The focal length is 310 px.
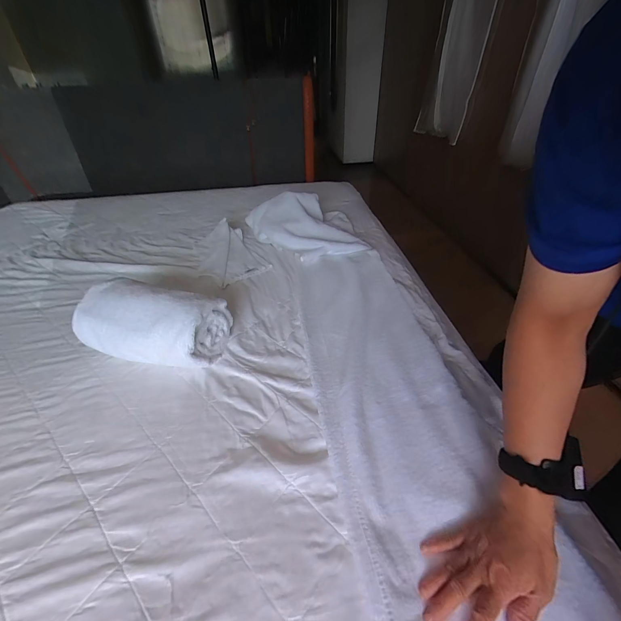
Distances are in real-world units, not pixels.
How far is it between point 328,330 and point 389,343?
0.134 m

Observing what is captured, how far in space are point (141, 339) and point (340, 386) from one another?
0.377 meters

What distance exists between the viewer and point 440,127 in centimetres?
189.2

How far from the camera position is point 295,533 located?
1.303 feet

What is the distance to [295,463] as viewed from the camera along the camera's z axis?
0.455 meters

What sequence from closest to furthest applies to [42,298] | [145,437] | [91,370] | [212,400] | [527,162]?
[145,437], [212,400], [91,370], [42,298], [527,162]

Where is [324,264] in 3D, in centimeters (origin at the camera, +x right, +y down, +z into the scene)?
(3.9, -13.4, 88.7)

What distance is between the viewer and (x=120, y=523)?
1.342ft

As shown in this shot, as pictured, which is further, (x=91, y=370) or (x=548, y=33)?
(x=548, y=33)

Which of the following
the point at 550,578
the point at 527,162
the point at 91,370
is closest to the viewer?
the point at 550,578

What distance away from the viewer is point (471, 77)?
171.4cm

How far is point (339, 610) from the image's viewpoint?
33.9 centimetres

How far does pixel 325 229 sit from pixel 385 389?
56.5cm

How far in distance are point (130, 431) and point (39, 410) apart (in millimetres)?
194

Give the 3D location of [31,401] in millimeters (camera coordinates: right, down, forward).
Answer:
(-521, 169, 570)

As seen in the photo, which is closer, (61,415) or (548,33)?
(61,415)

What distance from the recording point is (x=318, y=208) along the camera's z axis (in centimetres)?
103.2

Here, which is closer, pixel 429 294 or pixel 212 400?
pixel 212 400

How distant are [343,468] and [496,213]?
5.938 ft

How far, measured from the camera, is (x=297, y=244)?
914 millimetres

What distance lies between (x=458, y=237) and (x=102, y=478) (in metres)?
1.991

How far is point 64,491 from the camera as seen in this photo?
1.460 feet

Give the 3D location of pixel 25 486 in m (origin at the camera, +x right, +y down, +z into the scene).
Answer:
(-0.421, 0.260, 0.451)
